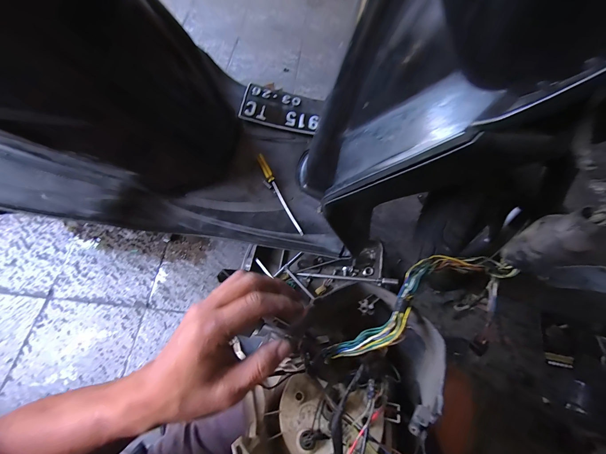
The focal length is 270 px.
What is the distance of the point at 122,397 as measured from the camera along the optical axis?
0.736 feet

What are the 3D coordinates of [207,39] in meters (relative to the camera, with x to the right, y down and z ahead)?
(-0.417, -0.818, 1.178)

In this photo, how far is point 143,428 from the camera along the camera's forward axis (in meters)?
0.21

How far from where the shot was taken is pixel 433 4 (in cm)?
21.7

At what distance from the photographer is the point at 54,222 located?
0.83m

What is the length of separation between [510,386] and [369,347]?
57.9cm

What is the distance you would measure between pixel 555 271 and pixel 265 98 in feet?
2.53

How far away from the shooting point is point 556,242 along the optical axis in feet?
0.78

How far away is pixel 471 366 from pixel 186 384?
0.63m

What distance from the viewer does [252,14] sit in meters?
1.25

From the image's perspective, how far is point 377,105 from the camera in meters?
0.30

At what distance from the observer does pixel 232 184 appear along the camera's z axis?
50.6 cm

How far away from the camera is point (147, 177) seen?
48.7 centimetres

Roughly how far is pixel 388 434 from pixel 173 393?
0.709 ft

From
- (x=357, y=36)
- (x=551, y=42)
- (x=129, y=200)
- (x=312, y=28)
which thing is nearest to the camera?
(x=551, y=42)

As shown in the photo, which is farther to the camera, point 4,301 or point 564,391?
point 4,301

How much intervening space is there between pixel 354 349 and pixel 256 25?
142.7 centimetres

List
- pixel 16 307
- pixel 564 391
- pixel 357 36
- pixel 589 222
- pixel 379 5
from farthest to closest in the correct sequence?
pixel 16 307, pixel 564 391, pixel 357 36, pixel 379 5, pixel 589 222

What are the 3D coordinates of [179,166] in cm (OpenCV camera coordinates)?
(-25.0, -12.2, 54.5)

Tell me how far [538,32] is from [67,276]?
103.4cm

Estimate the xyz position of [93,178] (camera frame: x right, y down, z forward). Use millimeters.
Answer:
(-331, -77, 427)

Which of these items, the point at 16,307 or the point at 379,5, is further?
the point at 16,307

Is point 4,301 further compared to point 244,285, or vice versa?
point 4,301
